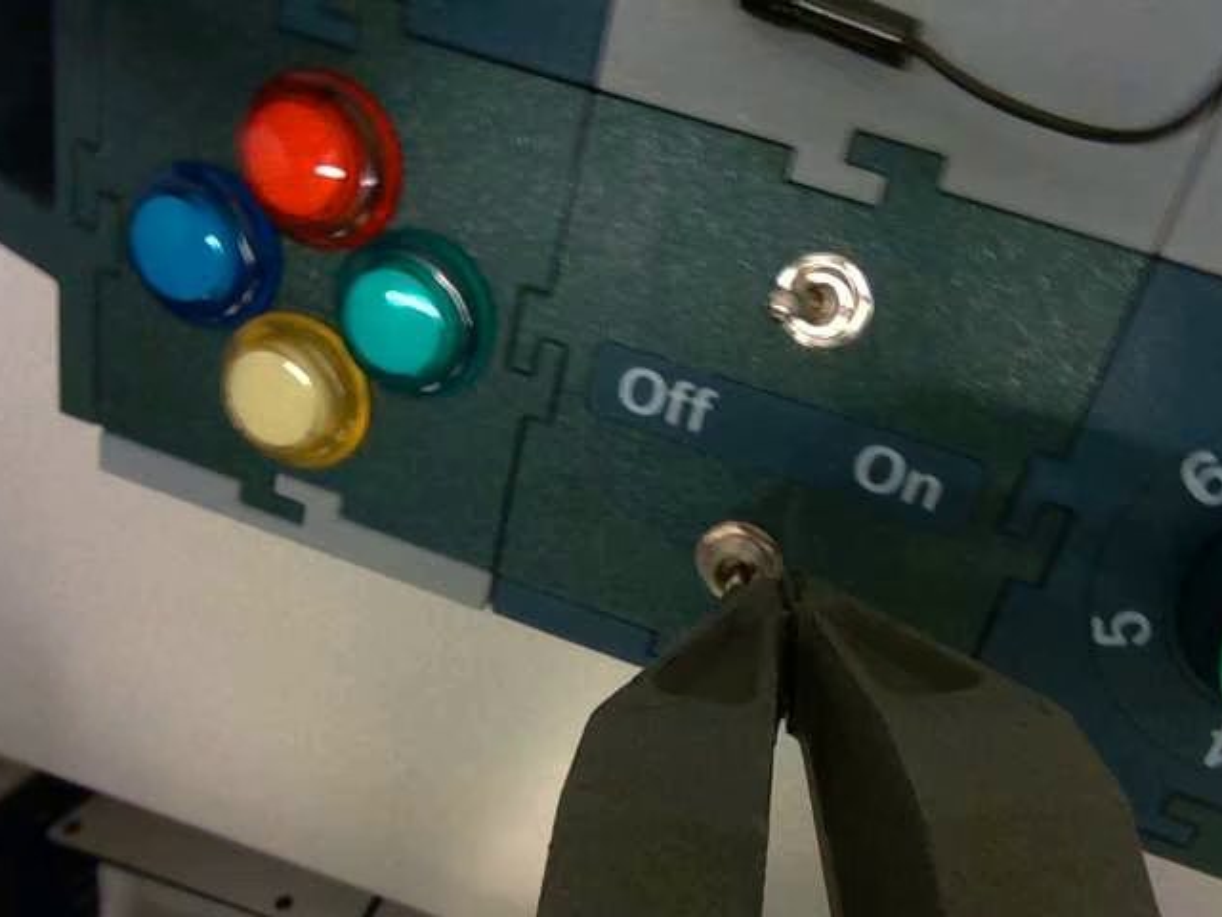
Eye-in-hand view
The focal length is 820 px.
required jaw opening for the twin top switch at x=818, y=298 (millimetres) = 17
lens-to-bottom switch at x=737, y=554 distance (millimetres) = 161
